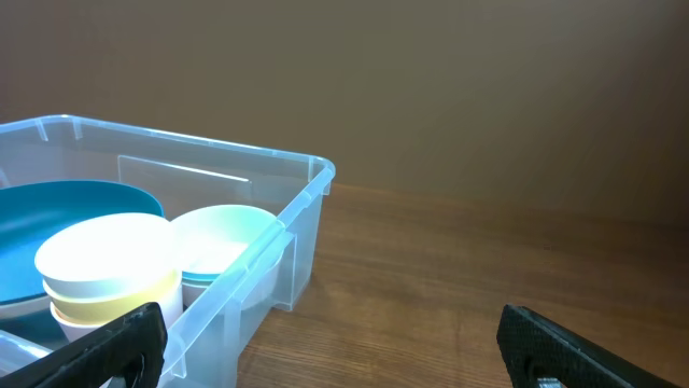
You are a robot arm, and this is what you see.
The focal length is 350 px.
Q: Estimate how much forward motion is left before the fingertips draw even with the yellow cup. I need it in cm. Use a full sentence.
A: For the fingertips to be even with the yellow cup, the arm must advance 7.9 centimeters.
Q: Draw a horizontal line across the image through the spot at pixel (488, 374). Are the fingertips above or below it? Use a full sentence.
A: The fingertips appear above the spot at pixel (488, 374) in the image.
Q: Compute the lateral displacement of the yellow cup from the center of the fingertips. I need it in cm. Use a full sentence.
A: The arm's lateral step to align the jaws with the yellow cup is 14.5 centimeters to the left.
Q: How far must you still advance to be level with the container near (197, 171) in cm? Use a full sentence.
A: The fingertips would draw even with the container near (197, 171) after a forward move of 30.8 centimeters.
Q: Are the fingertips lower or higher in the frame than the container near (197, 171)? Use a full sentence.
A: In the frame, the fingertips appear lower than the container near (197, 171).
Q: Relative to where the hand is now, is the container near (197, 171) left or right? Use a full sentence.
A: To grasp the container near (197, 171), the jaws have to slide left.
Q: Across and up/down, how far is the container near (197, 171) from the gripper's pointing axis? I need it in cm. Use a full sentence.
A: To center the container near (197, 171) on the tool axis, the gripper moves 17.0 centimeters to the left and 7.6 centimeters down.
